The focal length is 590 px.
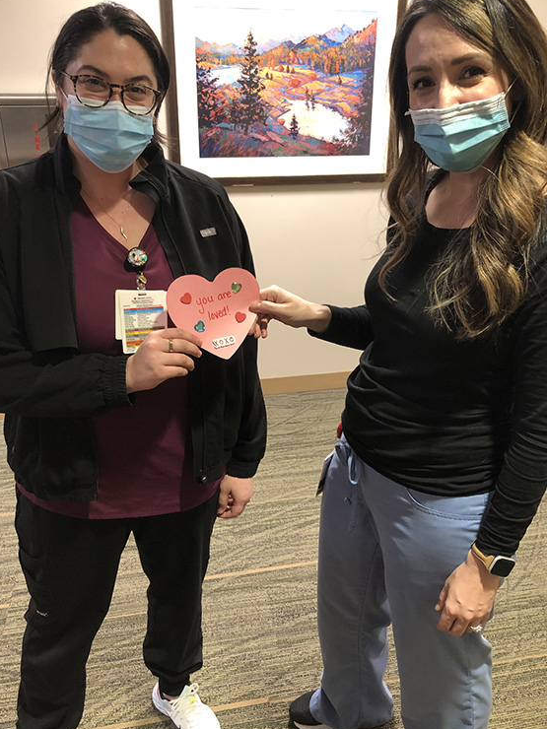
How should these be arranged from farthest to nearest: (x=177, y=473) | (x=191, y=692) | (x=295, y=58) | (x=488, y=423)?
(x=295, y=58)
(x=191, y=692)
(x=177, y=473)
(x=488, y=423)

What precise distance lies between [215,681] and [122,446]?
0.99 metres

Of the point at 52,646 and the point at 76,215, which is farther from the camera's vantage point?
the point at 52,646

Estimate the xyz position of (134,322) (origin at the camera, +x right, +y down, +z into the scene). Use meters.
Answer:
(-0.26, -0.08, 1.10)

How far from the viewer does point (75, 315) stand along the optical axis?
1.08 metres

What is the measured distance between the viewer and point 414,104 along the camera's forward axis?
107 cm

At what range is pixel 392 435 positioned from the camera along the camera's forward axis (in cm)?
111

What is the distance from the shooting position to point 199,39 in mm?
2750

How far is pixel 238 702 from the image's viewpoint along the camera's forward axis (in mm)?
1710

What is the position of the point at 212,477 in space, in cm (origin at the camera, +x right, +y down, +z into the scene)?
(-13, 24, 126)

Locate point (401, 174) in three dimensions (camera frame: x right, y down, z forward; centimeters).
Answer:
(26, -39, 120)

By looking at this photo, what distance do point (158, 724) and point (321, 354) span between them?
7.43 ft

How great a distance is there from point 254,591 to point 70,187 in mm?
1564

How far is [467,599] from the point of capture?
39.3 inches

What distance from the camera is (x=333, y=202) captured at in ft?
10.6

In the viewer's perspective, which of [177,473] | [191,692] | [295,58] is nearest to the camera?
[177,473]

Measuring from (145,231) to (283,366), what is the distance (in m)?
2.42

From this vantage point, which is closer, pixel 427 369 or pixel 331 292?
pixel 427 369

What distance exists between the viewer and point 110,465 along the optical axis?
1.19 meters

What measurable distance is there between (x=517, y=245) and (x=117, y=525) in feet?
3.09

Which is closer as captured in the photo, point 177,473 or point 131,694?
point 177,473

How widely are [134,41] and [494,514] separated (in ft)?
3.43

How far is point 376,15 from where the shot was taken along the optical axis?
114 inches
